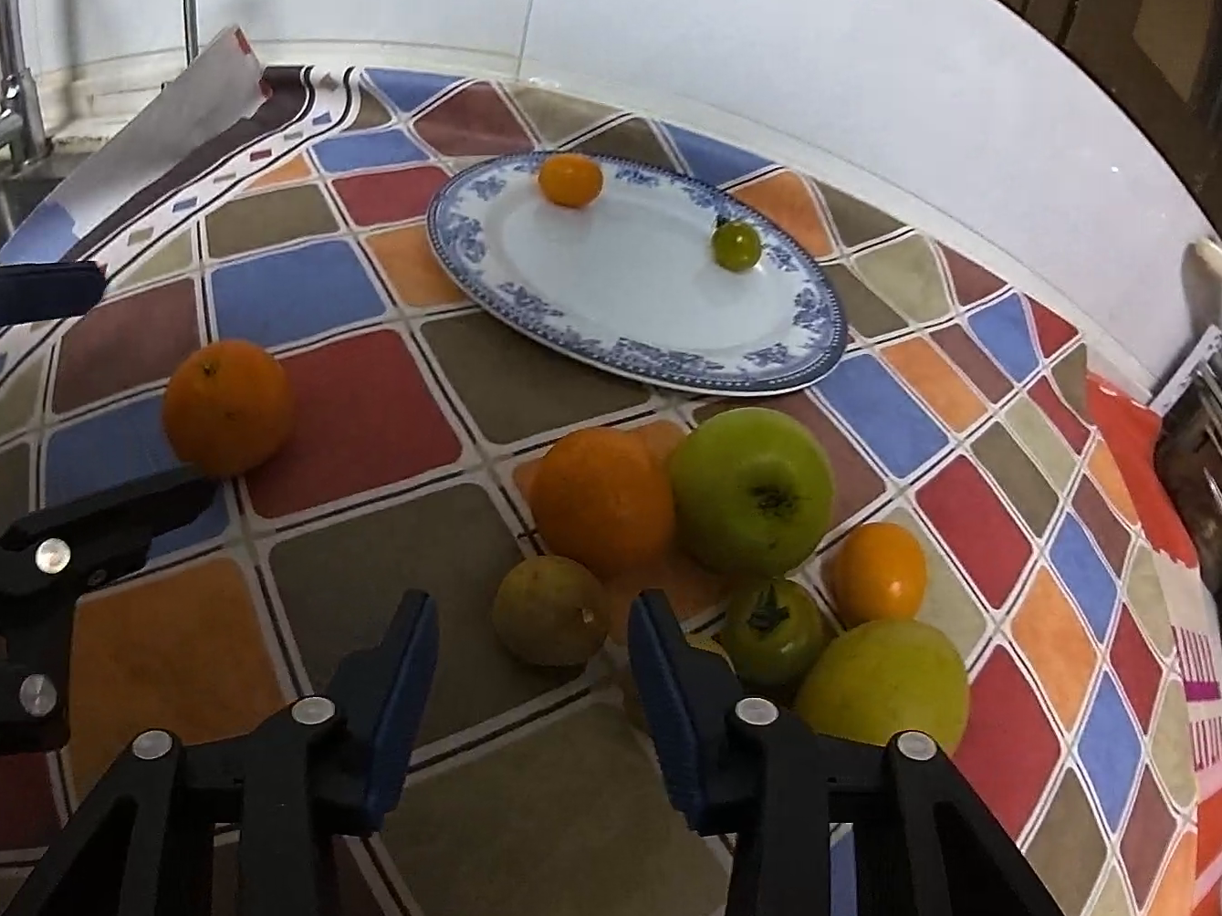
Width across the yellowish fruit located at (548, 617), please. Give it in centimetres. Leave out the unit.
2.7

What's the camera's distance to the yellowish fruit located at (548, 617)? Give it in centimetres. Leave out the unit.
12.5

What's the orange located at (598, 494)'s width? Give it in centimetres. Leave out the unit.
3.6

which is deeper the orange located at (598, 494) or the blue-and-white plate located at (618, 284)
blue-and-white plate

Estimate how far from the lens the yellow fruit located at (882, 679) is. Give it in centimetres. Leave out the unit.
10.7

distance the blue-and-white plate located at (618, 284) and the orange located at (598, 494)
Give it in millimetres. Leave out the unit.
148

